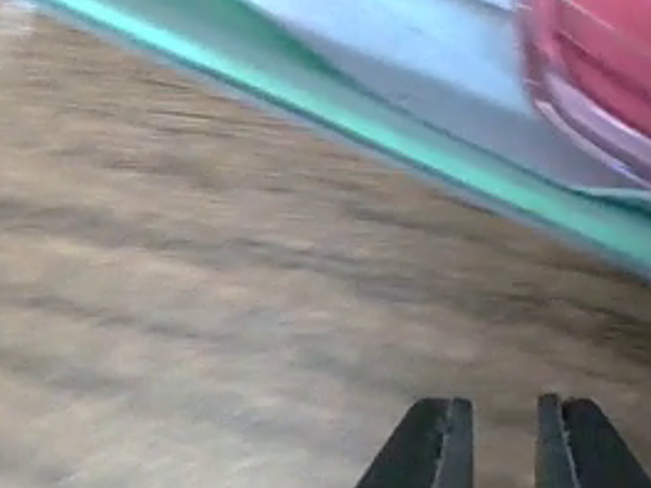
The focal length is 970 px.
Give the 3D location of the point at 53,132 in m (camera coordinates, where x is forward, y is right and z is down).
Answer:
(0.144, -0.038, -0.016)

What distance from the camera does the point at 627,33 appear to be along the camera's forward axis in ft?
0.369

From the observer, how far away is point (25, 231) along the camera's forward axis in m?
0.146

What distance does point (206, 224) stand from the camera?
0.139 meters

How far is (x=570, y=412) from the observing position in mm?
89

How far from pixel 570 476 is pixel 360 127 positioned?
60 millimetres

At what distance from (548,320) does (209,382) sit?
0.047m

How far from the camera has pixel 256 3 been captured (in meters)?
0.129

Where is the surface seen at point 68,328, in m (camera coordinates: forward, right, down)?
(0.144, -0.035, 0.011)

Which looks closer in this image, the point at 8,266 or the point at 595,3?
the point at 595,3

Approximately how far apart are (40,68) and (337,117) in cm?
4.7

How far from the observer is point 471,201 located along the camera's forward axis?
0.423 ft

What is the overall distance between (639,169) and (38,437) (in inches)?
3.55

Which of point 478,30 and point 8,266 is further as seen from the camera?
point 8,266

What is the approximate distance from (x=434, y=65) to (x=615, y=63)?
2.3 centimetres

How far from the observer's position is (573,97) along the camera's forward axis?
117mm

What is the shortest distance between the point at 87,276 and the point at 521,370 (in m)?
0.062

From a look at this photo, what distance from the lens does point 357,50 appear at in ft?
0.412

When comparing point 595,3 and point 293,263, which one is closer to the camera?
point 595,3

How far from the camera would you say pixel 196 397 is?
14.0 cm

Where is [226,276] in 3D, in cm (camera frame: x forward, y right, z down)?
(13.8, -1.3, 0.4)
